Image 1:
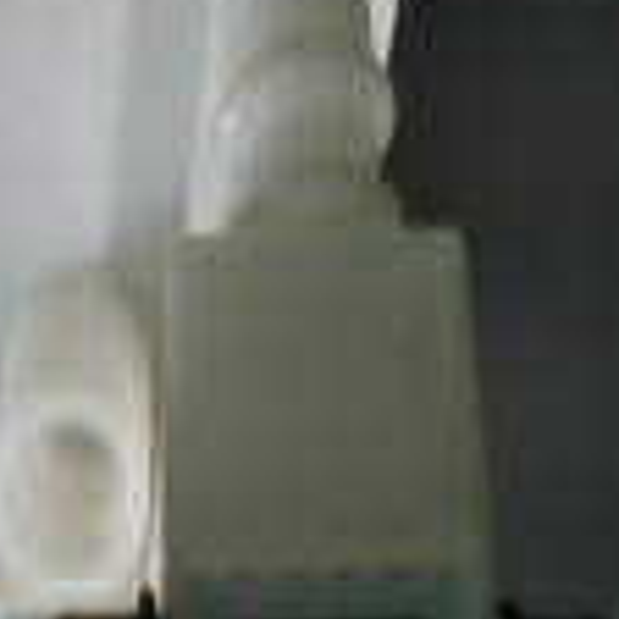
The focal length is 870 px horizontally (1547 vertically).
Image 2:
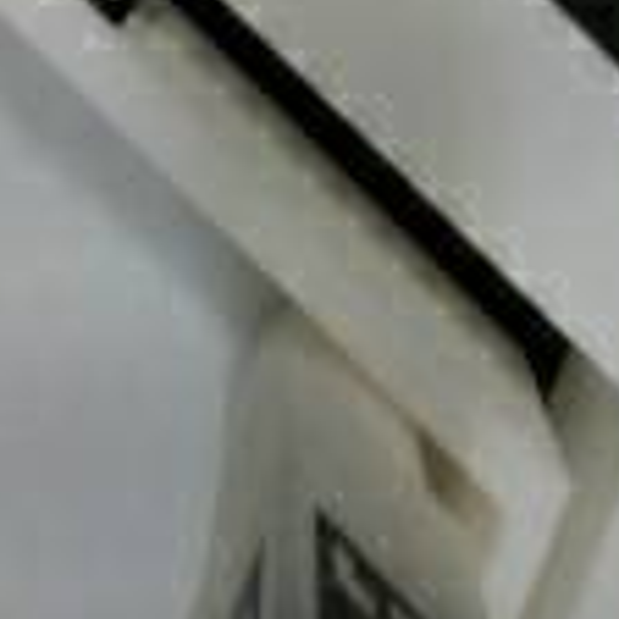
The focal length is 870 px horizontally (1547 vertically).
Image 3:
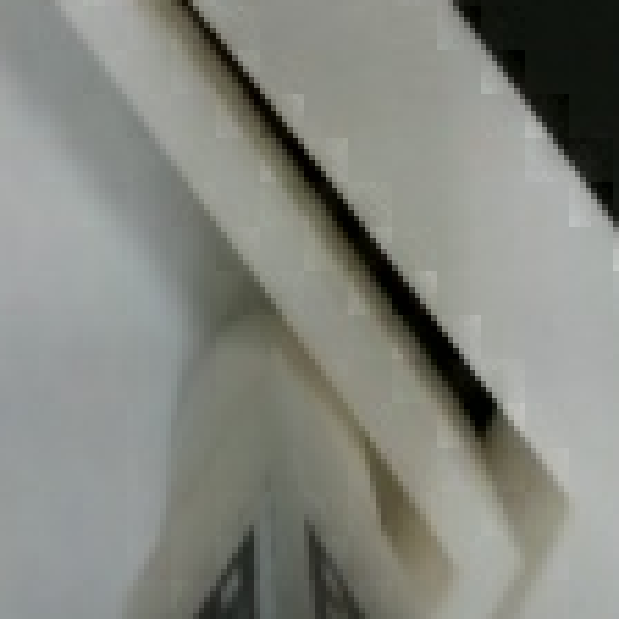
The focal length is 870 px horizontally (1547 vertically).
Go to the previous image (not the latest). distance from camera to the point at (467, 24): 11.2 cm
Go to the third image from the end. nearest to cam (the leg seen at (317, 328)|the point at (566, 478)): the leg seen at (317, 328)
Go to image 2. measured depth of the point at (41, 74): 13.8 cm
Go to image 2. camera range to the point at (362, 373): 12.8 cm
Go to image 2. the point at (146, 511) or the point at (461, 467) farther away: the point at (146, 511)
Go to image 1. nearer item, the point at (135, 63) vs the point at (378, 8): the point at (378, 8)
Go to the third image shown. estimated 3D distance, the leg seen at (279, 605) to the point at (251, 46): 4.5 cm
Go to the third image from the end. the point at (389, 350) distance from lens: 8.1 cm
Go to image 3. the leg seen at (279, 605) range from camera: 8.5 cm
